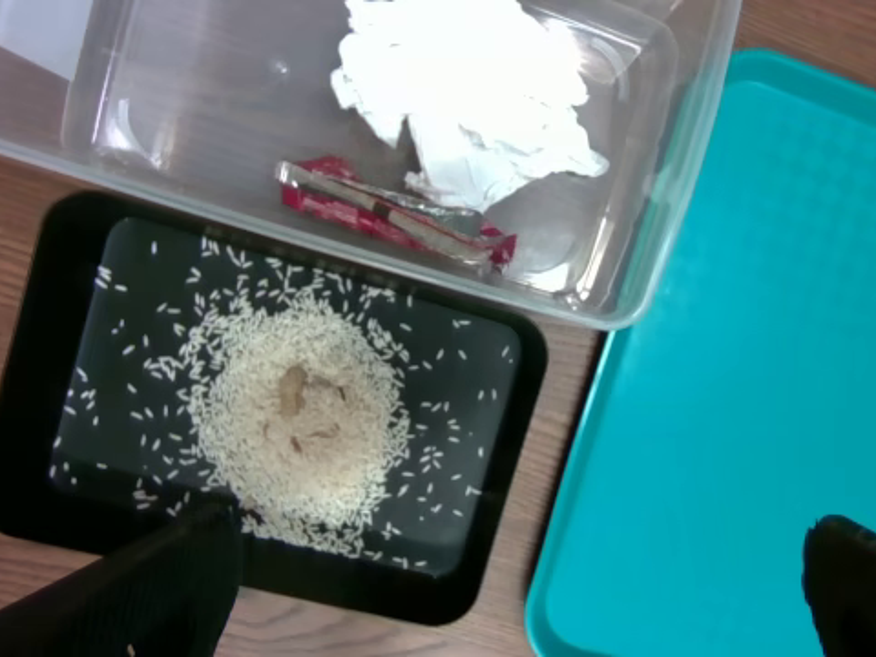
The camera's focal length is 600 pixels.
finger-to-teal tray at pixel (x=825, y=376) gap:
36.0 centimetres
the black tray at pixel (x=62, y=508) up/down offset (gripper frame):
down 17.2 centimetres
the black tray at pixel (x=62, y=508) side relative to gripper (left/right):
left
